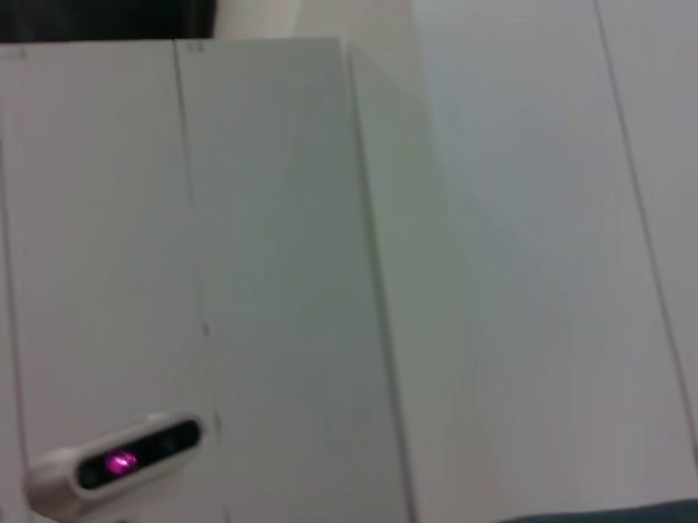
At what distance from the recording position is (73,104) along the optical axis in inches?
52.00

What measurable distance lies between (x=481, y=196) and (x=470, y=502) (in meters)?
0.513

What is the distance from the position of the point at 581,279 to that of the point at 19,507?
109.1cm

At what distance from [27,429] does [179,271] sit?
39.9cm

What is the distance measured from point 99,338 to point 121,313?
0.061m

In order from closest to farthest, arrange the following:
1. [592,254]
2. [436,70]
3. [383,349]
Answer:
[592,254] → [436,70] → [383,349]

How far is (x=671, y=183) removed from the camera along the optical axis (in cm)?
61.3

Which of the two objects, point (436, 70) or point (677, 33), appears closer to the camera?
point (677, 33)

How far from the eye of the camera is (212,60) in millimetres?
1389

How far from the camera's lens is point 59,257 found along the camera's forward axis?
4.214 feet

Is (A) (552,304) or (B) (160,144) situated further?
(B) (160,144)

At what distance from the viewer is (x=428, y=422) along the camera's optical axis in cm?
124.1

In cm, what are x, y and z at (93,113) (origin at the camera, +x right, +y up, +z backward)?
(-52.4, 30.0, -132.6)

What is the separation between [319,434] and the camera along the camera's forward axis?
1342 mm

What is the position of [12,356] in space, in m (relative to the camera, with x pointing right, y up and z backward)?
(-0.644, -0.173, -1.248)

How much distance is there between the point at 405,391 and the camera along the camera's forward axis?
133.8 cm

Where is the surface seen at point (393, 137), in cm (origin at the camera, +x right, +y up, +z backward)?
(6.8, 23.5, -122.4)

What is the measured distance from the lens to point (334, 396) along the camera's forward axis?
4.455ft

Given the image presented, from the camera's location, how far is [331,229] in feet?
4.587

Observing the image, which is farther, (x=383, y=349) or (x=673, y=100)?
(x=383, y=349)

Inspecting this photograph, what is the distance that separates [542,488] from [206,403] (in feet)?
2.270

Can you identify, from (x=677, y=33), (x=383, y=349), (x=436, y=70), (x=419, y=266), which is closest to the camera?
(x=677, y=33)

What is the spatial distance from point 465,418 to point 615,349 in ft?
1.358
